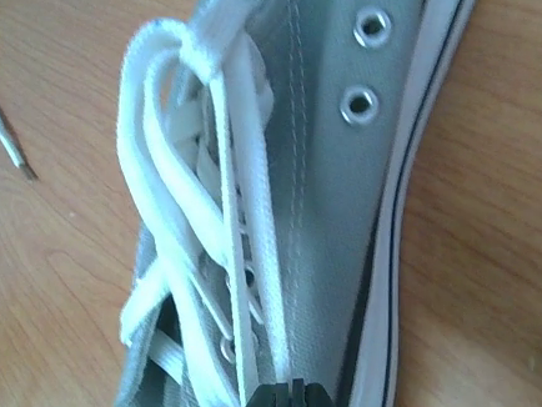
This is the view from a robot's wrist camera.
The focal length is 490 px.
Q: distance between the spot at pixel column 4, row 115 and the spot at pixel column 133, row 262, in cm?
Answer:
Roughly 17 centimeters.
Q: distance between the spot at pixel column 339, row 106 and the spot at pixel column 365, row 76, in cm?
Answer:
Roughly 1 centimeter.
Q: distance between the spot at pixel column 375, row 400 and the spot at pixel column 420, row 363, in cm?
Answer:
Roughly 2 centimeters.
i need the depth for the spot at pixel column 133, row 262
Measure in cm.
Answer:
Roughly 22 centimeters.
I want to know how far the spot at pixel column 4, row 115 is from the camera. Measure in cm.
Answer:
Roughly 32 centimeters.
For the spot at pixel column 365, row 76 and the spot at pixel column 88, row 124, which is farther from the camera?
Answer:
The spot at pixel column 88, row 124.
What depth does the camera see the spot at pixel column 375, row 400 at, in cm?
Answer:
Roughly 12 centimeters.
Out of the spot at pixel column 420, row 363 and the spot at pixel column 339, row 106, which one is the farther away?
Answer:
The spot at pixel column 420, row 363.
